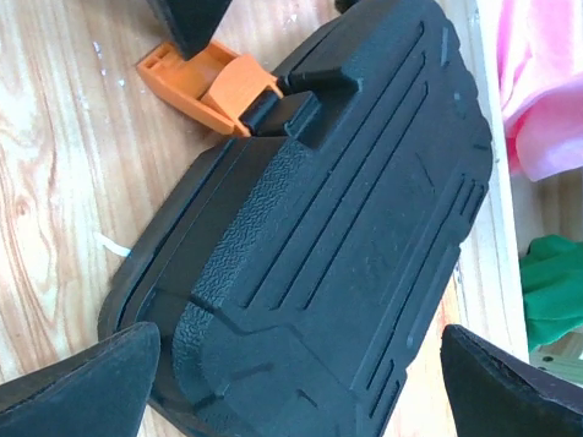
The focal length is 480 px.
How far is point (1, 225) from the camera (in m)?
0.166
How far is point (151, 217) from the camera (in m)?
0.208
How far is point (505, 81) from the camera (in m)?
0.432
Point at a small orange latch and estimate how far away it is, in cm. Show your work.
Position in the image: (214, 86)
Opposite edges: (159, 45), (250, 106)
Size in pixels = √((250 − 159)² + (106 − 45)²) = 110 px
Physical size ≈ 4.8 cm
Distance from the camera = focal length × physical size / size in pixels = 480 × 4.8 / 110 = 20.9 cm
